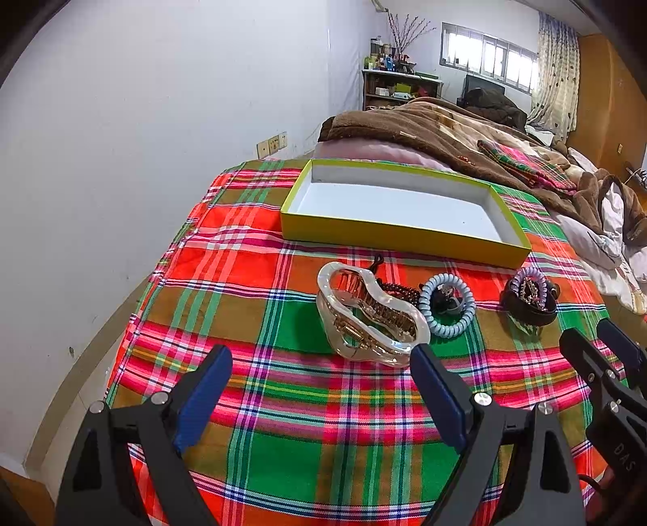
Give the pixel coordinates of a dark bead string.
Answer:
(398, 287)

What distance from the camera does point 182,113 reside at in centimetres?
65.3

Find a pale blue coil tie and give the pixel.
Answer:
(447, 304)

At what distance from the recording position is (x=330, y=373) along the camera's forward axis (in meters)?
0.164

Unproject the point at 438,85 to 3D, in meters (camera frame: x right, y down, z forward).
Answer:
(1.029, -1.666, 1.466)

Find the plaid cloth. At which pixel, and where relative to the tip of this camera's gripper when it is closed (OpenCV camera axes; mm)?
(251, 308), offset (-56, -11, 70)

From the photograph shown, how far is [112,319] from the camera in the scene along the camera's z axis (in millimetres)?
682

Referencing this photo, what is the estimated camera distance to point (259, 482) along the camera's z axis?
0.364 feet

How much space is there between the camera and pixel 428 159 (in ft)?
1.566

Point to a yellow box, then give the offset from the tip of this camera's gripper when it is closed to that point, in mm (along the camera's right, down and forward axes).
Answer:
(404, 237), offset (81, -74, 94)

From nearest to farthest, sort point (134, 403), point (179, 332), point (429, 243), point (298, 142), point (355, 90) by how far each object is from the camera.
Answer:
point (134, 403)
point (179, 332)
point (429, 243)
point (298, 142)
point (355, 90)

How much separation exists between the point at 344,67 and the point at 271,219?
76.64 inches

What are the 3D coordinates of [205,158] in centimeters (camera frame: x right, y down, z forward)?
(-46.5, -49.3, 85.6)

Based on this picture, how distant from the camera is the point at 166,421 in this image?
59 millimetres

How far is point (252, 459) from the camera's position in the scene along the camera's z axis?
0.395 feet

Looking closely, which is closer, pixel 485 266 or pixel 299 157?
pixel 485 266

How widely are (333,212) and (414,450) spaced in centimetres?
25.5

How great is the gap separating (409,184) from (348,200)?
0.100m

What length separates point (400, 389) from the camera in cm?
15.2

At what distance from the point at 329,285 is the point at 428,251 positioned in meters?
0.121
